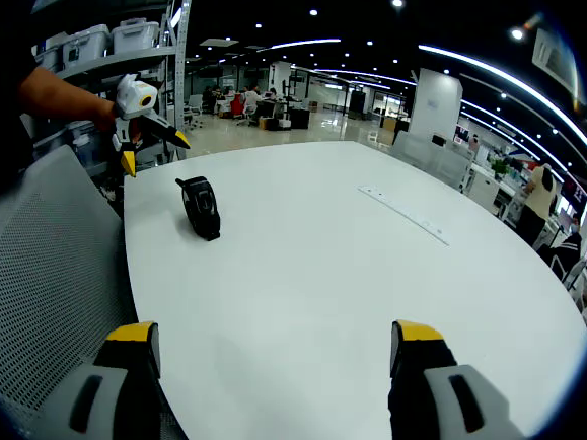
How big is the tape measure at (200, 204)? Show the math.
Actual size: about 11.0 cm
Opposite edges: (191, 178), (212, 240)
Size in the image = sqrt((212 - 191)^2 + (240 - 178)^2) = 65 px
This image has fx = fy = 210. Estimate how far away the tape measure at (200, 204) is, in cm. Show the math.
Distance from the camera = focal length * actual size / size in the image = 210 * 11.0 / 65 = 35.5 cm
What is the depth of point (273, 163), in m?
0.669
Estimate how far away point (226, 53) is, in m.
4.715
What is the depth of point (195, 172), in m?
0.569
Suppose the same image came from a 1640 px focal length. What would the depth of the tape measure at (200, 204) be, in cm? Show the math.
Distance from the camera = focal length * actual size / size in the image = 1640 * 11.0 / 65 = 277.5 cm
